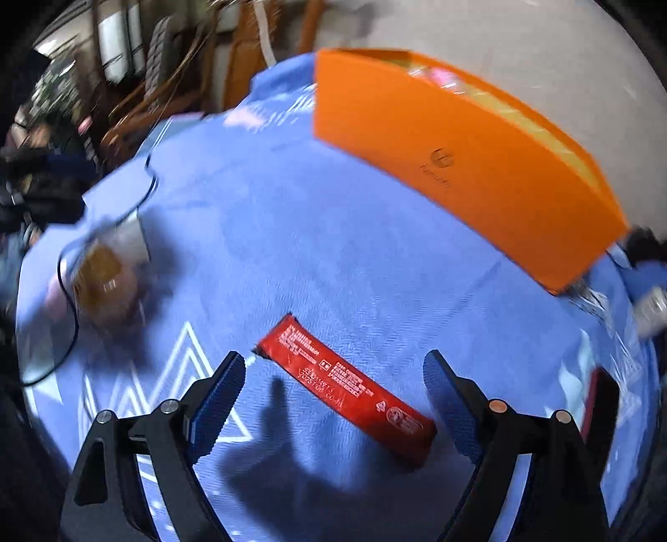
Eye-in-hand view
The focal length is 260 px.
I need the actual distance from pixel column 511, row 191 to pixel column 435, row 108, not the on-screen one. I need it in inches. 3.8 in
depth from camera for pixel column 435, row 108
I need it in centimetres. 17.5 cm
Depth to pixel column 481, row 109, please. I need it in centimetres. 14.8 cm
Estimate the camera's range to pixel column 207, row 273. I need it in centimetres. 18.5 cm
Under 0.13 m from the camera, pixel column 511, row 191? no
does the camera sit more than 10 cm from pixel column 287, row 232 yes
